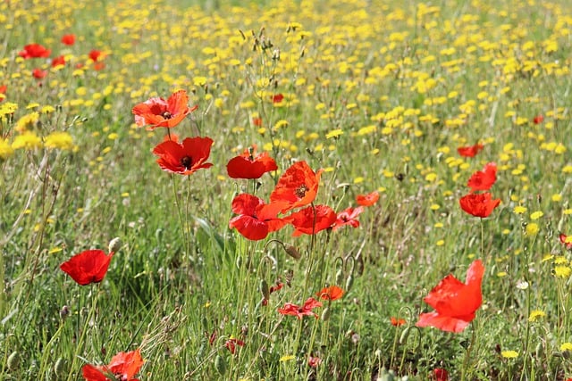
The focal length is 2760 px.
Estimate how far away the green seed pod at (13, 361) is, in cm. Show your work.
Edges: (18, 350), (9, 369)
Physical span: about 2.5 cm
Apparent span = sqrt((18 - 9)^2 + (369 - 350)^2) = 21 px
Distance from the camera = focal length * physical span / apparent span = 2760 * 2.5 / 21 = 328.6 cm
